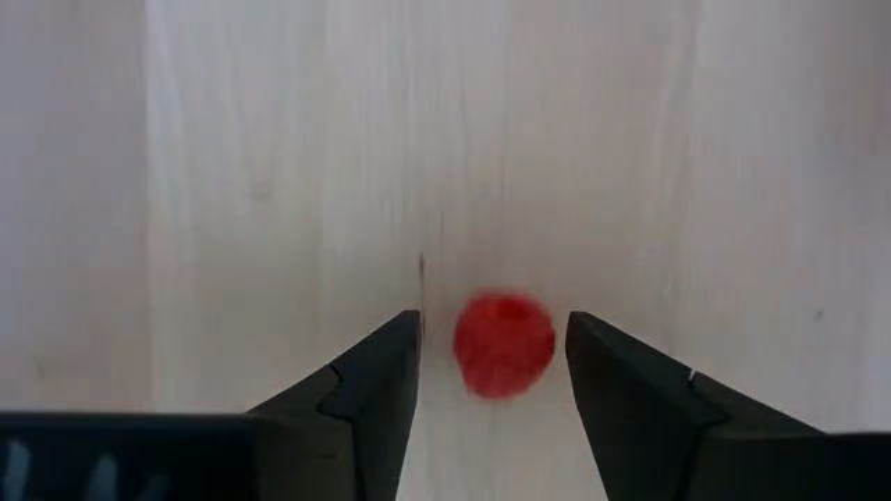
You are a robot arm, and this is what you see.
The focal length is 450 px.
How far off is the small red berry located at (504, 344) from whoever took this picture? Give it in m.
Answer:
0.118 metres
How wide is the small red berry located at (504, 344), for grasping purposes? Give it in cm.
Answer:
2.8 centimetres
